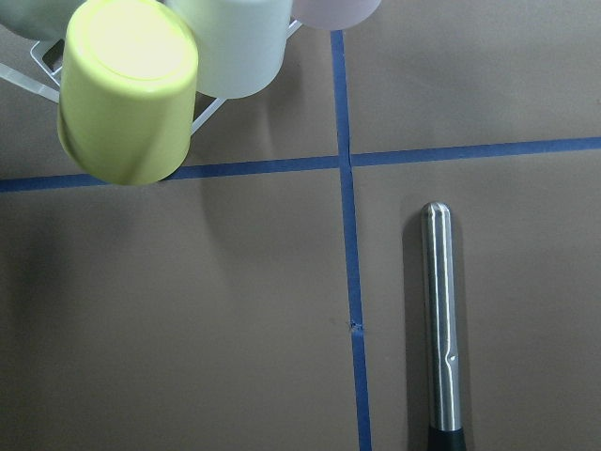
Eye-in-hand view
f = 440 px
<question>What's the 3D distance pixel (x=175, y=180) to pixel (x=561, y=223)? No need to be exact.</question>
<answer>31 cm</answer>
<question>Report the depth value at pixel (x=561, y=223). No need to be exact.</question>
<answer>35 cm</answer>
<question>Report the depth value at pixel (x=188, y=85). No need to be exact.</question>
<answer>21 cm</answer>
<question>Say the depth of pixel (x=175, y=180). No need to be exact.</question>
<answer>35 cm</answer>
<question>the depth at pixel (x=130, y=247)? No need to be exact.</question>
<answer>35 cm</answer>
